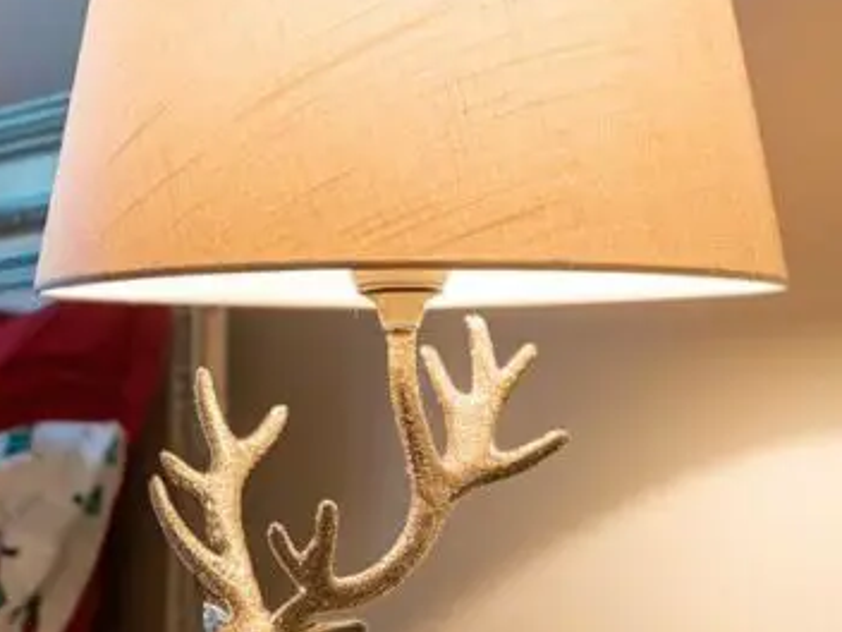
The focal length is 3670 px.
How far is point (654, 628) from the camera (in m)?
2.038
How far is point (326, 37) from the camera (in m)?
1.631
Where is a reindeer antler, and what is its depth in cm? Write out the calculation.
Position in the image: (424, 475)
Edge pixels: (290, 630), (525, 348)
Size in the image = sqrt((525 - 290)**2 + (630 - 348)**2) = 367 px
Real size ~ 17.3 cm
Distance from the camera = focal length * real size / size in the image = 3670 * 17.3 / 367 = 173.0 cm
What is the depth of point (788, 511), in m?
1.936
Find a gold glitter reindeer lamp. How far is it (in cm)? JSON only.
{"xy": [395, 171], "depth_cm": 162.0}
